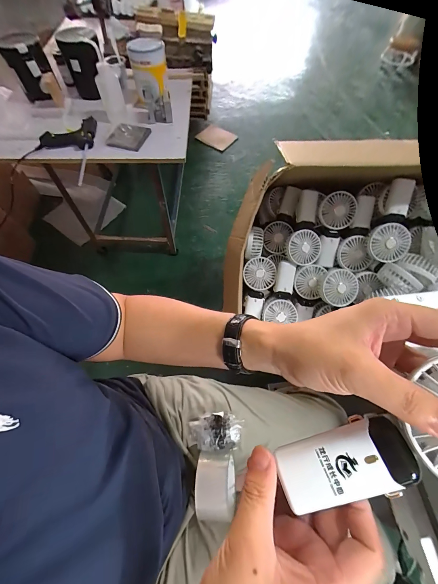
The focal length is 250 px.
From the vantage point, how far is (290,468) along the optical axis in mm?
197

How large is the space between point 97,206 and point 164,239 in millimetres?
589

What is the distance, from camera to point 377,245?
0.59 m

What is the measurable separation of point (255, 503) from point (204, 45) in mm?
1237

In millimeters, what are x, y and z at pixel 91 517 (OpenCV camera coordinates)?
(-105, 185, 209)

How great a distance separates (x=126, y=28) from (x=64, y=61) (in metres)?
0.22

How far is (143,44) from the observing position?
63.3cm

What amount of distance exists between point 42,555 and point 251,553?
136 mm

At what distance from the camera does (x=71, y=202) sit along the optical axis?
1072 mm

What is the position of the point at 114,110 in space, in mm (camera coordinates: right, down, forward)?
(-318, -556, 776)

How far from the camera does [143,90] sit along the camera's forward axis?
75.3 cm

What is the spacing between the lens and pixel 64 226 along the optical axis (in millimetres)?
1428

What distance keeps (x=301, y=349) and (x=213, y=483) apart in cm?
33.2

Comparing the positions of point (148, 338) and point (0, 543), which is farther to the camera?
point (148, 338)

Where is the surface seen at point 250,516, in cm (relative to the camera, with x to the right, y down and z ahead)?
(2.2, 15.8, 17.8)

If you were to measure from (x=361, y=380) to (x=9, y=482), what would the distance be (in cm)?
22.8

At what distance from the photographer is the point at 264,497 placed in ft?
0.60

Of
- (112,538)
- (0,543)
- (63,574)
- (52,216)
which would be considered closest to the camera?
(0,543)

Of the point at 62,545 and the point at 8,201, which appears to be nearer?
the point at 62,545

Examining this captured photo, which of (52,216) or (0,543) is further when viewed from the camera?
(52,216)

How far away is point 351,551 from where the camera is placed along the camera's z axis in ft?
0.57

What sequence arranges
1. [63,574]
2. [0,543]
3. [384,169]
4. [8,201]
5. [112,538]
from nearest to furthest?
[0,543]
[63,574]
[112,538]
[384,169]
[8,201]

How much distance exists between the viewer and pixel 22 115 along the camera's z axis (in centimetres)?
78.4
